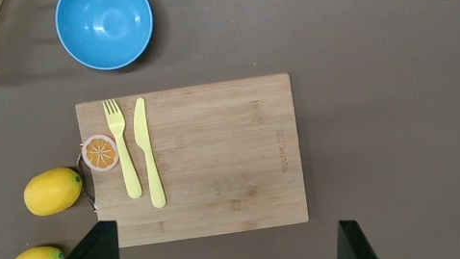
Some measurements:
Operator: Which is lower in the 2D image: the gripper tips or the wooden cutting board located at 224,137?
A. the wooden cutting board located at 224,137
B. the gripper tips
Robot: B. the gripper tips
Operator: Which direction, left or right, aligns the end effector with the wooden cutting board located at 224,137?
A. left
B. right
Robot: A. left
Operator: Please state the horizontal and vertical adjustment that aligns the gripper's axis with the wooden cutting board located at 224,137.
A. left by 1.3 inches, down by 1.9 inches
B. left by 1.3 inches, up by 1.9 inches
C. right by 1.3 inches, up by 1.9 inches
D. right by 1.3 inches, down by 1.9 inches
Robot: A. left by 1.3 inches, down by 1.9 inches
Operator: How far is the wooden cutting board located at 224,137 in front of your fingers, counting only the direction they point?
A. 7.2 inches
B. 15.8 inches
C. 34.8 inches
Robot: B. 15.8 inches
